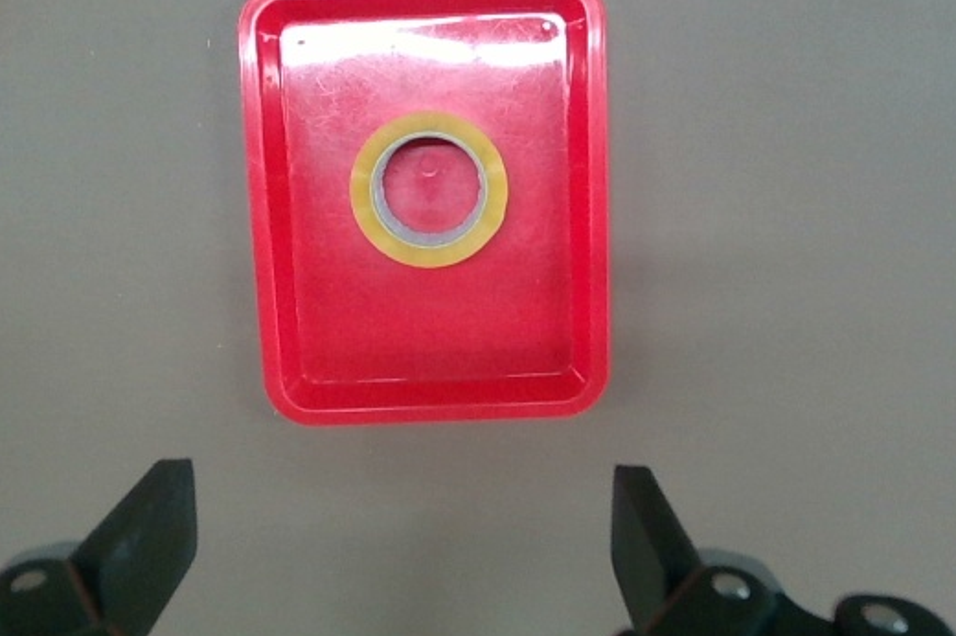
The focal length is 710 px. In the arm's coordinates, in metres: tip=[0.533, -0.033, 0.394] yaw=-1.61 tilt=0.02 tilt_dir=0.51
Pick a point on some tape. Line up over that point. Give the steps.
Tape: pixel (421, 249)
Where the gripper would land: (442, 258)
Gap right in the image ~ -0.014 m
Gap up in the image ~ 0.006 m
Image right, in the arm's axes = (cos(yaw), sin(yaw)) = (cos(-1.61), sin(-1.61)) = (-0.039, -0.999)
Image up, in the arm's axes = (-sin(yaw), cos(yaw)) = (0.999, -0.039)
Move = gap right * image right + gap up * image up = -0.014 * (-0.039, -0.999) + 0.006 * (0.999, -0.039) = (0.007, 0.014) m
Goal = tip + move = (0.533, -0.033) + (0.007, 0.014) = (0.540, -0.019) m
Length of the move = sqrt(0.007**2 + 0.014**2) = 0.016 m
Lined up to begin with (within 0.02 m)? 0.016 < 0.02, so yes
